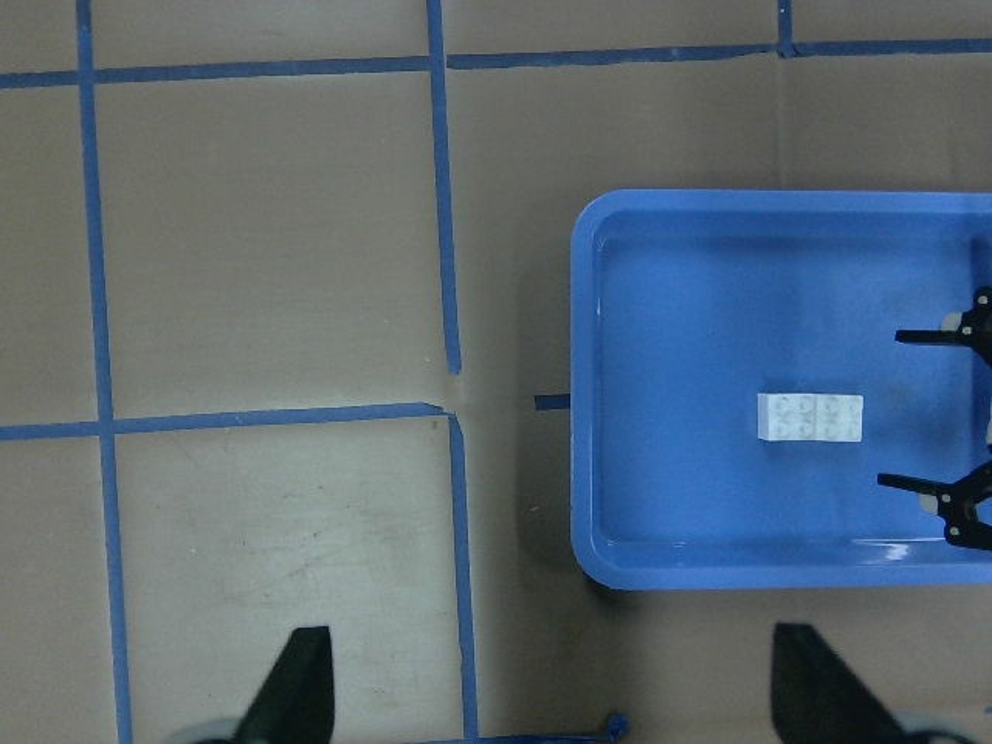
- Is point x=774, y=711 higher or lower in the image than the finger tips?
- Lower.
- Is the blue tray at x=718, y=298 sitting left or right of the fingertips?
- Right.
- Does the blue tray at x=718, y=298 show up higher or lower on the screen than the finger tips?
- Higher.
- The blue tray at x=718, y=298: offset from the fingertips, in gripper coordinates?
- Right by 139 mm, up by 72 mm and forward by 359 mm.
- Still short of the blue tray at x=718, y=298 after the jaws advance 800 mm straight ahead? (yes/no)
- No.
